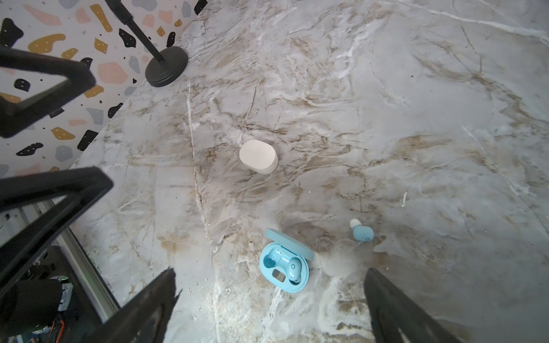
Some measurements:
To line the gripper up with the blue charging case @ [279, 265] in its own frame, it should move 1 cm to the right and 10 cm down.
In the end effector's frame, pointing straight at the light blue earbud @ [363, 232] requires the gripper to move down.
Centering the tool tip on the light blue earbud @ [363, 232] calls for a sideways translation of 10 cm to the right.
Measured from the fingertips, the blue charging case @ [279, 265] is 14 cm away.
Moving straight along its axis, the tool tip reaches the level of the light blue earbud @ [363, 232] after 10 cm.
